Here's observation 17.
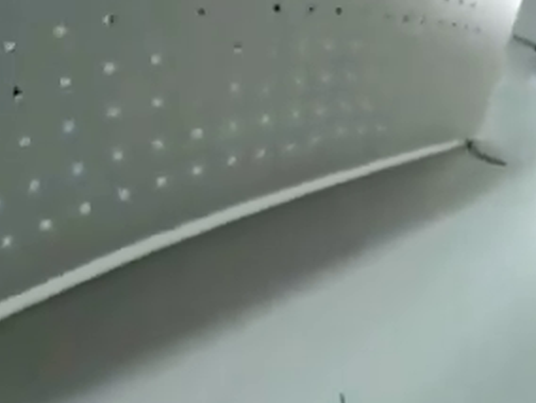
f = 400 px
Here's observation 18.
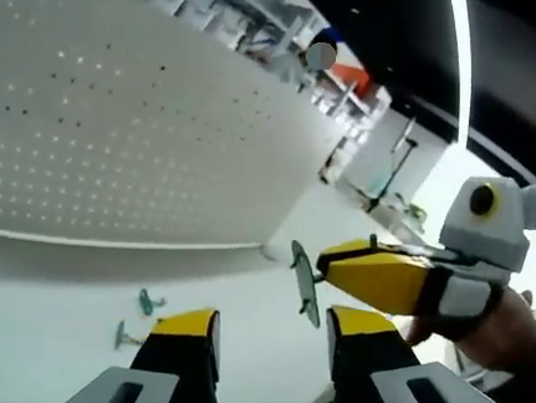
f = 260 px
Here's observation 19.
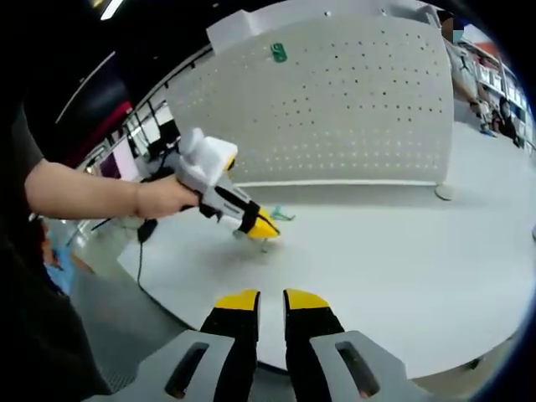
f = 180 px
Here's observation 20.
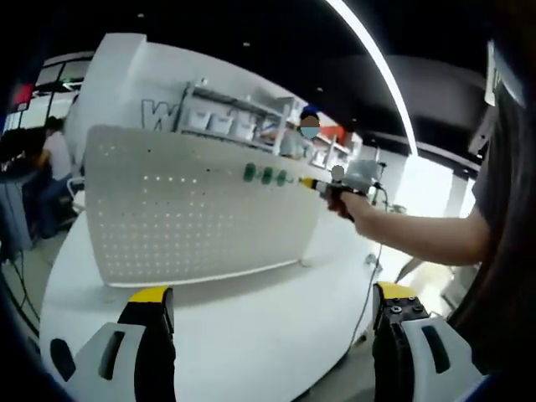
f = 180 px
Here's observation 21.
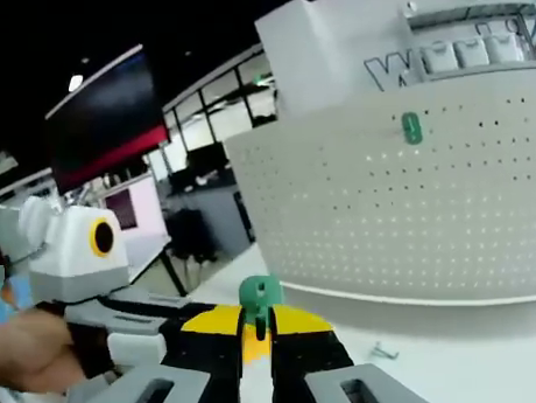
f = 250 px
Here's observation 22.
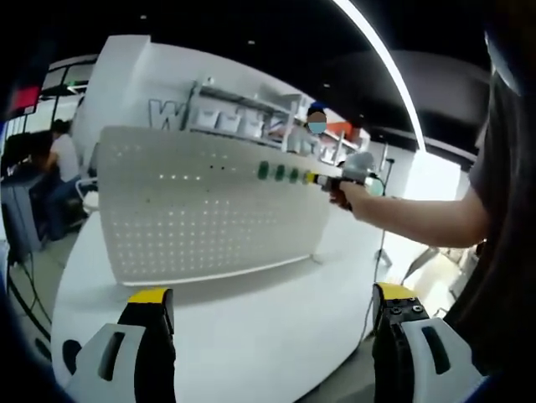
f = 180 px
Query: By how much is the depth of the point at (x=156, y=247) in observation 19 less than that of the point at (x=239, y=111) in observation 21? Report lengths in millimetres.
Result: 3698
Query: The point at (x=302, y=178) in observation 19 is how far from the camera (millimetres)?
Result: 431
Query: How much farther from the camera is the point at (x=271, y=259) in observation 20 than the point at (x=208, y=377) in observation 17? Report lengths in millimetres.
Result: 403
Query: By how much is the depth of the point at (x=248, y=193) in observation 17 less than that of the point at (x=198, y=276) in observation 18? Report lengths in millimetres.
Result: 174
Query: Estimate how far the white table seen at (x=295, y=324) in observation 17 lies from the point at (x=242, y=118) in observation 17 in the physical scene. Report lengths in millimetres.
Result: 136
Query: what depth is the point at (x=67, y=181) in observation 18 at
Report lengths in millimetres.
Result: 288
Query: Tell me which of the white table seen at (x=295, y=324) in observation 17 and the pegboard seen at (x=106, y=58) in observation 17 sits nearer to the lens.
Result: pegboard
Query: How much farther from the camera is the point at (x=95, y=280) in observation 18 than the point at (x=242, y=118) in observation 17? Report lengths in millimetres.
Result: 62
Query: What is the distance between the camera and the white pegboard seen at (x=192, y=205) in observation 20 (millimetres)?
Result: 360
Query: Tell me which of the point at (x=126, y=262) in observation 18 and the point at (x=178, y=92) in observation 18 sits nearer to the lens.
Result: point at (x=178, y=92) in observation 18
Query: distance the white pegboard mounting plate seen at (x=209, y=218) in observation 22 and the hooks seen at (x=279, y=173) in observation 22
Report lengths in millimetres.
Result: 207
